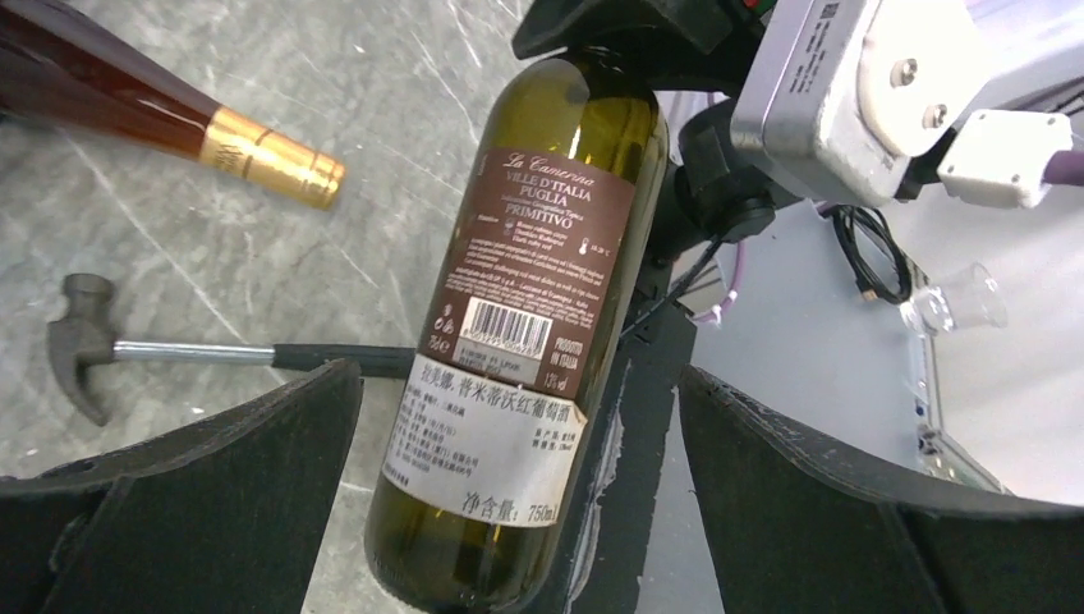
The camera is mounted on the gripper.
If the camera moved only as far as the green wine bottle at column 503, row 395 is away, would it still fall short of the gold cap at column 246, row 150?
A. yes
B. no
A
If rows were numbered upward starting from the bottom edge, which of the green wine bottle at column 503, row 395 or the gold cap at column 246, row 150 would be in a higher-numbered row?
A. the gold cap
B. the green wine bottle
A
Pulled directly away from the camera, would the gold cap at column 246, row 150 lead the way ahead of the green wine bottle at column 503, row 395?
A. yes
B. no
A
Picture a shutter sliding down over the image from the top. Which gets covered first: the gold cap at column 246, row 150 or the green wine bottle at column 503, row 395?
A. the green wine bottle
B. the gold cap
B
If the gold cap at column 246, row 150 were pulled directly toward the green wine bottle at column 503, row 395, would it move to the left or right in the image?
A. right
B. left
A
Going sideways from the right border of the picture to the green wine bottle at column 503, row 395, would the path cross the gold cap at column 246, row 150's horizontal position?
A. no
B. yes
A
